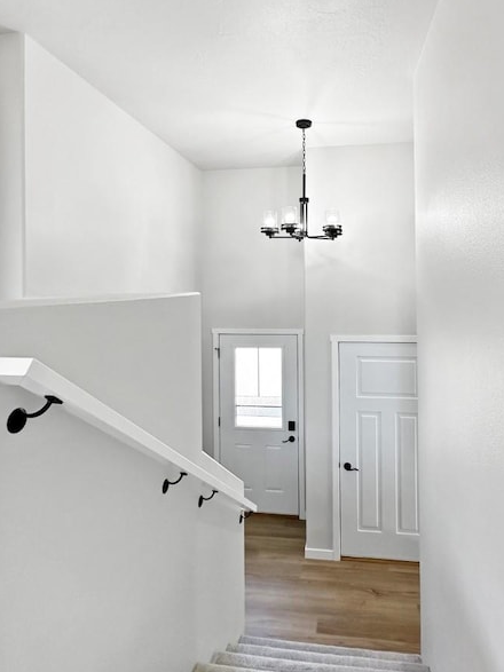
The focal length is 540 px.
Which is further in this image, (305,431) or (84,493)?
(305,431)

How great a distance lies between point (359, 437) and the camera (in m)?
4.39

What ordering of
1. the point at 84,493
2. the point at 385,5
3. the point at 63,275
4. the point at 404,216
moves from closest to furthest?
the point at 84,493 < the point at 385,5 < the point at 63,275 < the point at 404,216

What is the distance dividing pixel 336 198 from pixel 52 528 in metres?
3.51

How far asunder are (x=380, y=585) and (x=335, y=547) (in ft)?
1.67

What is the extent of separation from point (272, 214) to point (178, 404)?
178cm

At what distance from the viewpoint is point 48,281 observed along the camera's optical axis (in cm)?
261

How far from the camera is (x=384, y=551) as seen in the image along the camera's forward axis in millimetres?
4383

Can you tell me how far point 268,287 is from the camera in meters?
5.04

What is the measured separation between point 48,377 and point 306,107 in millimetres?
2729

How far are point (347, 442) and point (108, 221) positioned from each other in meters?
2.54

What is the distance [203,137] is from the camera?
12.9 ft

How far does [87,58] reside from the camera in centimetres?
257

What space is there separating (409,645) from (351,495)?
1.24 meters

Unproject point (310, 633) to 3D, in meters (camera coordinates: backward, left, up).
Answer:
(-3.50, -0.37, -1.81)

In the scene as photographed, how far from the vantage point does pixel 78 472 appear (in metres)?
1.44

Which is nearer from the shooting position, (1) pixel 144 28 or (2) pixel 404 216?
(1) pixel 144 28

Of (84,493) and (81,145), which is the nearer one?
(84,493)

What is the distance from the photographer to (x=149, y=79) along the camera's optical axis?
2.83 m

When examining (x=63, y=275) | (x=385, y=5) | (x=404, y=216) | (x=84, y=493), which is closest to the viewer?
(x=84, y=493)

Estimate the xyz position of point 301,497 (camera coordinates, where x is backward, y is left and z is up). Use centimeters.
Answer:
(-517, -47, -148)

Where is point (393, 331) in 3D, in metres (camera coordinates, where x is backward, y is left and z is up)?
(-4.23, -1.12, 0.04)

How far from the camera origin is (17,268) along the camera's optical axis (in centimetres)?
240
